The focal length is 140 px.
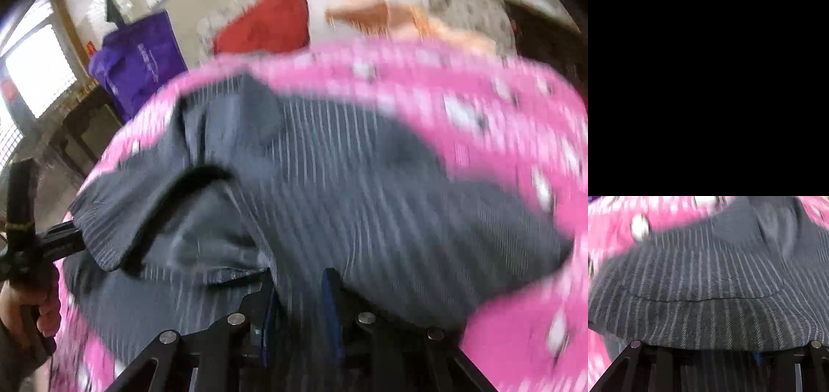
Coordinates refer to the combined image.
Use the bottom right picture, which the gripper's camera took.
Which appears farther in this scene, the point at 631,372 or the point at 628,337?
the point at 628,337

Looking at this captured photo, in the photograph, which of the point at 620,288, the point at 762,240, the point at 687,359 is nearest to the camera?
the point at 687,359

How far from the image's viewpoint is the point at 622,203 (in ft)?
0.529

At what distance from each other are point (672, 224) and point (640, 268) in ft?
0.281

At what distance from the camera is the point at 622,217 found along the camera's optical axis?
16.0cm

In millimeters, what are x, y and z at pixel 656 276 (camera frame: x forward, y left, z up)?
(121, 47, 14)

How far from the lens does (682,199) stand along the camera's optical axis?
17.2 centimetres

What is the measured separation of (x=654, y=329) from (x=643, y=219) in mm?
159

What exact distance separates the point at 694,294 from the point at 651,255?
6.4 centimetres

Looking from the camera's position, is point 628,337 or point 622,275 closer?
point 628,337

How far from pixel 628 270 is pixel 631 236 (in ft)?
0.233

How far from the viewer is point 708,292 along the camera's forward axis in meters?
0.116

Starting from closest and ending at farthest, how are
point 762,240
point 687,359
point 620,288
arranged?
point 687,359
point 620,288
point 762,240

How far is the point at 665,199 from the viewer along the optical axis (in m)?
0.170

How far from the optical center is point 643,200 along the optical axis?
0.166 meters

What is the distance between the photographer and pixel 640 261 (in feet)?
0.421

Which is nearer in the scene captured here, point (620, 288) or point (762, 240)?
point (620, 288)

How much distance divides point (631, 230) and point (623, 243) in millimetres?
22

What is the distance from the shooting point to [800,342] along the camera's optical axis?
6.9cm

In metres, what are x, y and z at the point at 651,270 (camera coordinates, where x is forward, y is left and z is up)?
(0.124, 0.053, 0.020)

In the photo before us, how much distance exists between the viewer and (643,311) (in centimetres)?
10.0

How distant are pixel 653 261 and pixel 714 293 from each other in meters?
0.068

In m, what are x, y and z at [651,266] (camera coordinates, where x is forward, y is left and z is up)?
(0.126, 0.055, 0.024)
